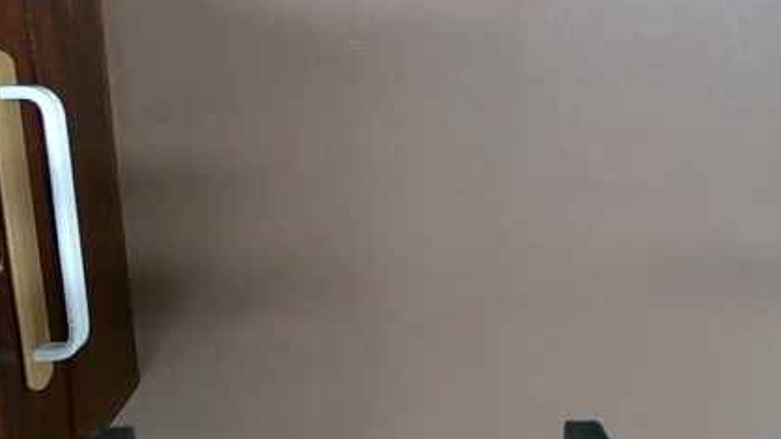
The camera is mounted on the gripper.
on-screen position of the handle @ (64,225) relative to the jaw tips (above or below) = above
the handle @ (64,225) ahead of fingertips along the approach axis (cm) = 26.5
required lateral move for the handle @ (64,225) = left
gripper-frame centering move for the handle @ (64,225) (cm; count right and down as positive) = (-18.5, 2.5)
